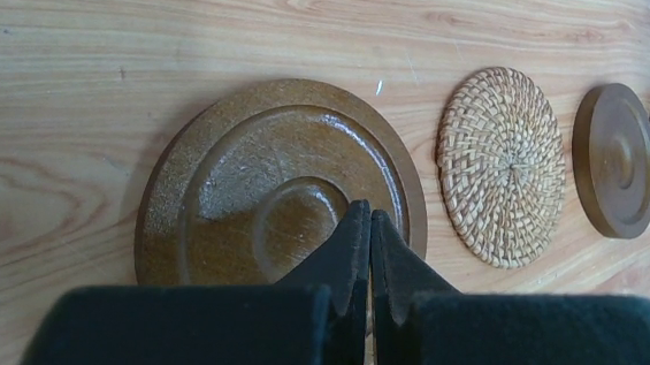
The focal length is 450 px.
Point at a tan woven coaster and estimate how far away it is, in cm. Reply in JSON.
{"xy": [501, 154], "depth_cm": 23.3}
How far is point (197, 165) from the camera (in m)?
0.135
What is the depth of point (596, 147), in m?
0.289
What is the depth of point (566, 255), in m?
0.275
